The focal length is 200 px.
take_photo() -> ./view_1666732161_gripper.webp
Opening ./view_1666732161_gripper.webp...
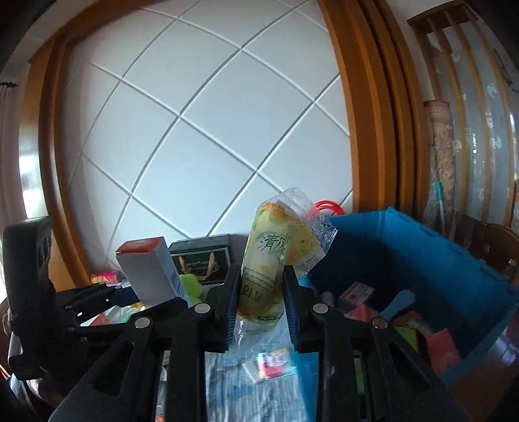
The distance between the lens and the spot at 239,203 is 0.876 metres.
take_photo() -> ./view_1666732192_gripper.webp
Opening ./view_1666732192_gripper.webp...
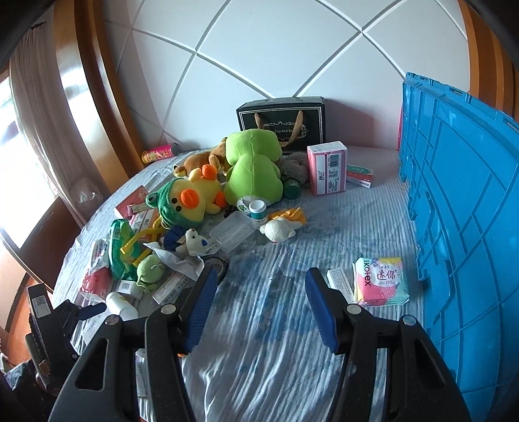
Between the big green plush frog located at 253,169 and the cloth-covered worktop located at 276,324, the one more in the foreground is the cloth-covered worktop.
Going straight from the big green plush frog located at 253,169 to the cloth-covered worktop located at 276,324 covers 0.307 metres.
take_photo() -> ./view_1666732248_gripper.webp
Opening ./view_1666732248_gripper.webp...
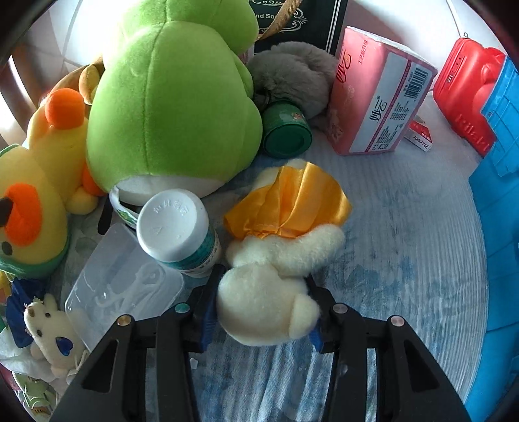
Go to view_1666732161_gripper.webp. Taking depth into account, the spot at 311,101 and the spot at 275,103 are 0.168 metres apart.
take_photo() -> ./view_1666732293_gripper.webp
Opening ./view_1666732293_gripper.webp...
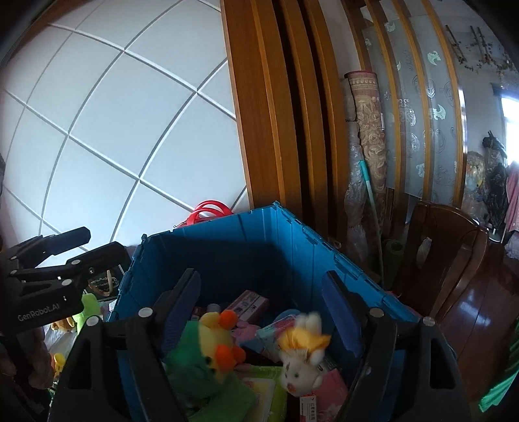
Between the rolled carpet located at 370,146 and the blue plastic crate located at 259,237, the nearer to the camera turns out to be the blue plastic crate.
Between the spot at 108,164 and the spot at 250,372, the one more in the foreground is the spot at 250,372.
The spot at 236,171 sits 0.840 metres from the camera.
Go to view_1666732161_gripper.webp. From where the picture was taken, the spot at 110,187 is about 0.776 metres away.
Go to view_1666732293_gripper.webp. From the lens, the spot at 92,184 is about 0.606 metres away.
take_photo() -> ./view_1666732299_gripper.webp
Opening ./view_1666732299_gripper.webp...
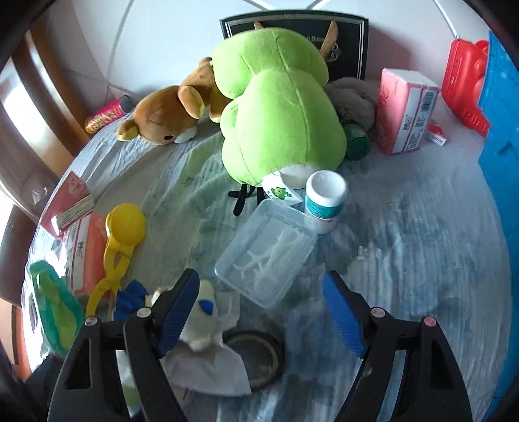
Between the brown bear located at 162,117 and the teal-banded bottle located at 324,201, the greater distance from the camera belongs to the brown bear.
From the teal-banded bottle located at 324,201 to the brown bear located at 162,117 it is 0.242 metres.
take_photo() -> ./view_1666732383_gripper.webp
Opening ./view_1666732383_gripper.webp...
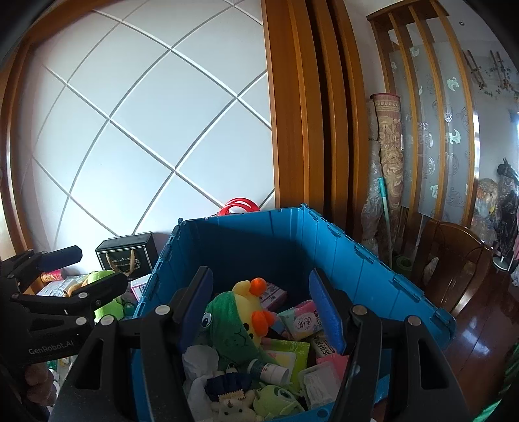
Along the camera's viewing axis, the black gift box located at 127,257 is 0.709 metres out.
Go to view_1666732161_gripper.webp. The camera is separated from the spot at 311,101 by 0.767 metres.
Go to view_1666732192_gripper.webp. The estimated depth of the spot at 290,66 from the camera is 0.525 metres.
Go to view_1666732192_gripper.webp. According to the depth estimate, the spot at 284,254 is 0.369 metres from the camera.
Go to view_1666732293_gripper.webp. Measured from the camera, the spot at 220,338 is 0.252 metres away.
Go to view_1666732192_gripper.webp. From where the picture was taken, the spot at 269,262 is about 0.365 metres away.
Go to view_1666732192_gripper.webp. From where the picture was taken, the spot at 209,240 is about 0.406 metres away.
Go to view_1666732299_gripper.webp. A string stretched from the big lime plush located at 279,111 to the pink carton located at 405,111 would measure 0.164 metres.
